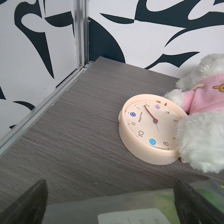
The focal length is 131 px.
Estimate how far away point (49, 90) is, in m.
0.370
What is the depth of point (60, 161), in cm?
18.8
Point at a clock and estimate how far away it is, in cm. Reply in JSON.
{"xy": [150, 128], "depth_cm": 20.4}
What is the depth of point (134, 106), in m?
0.234
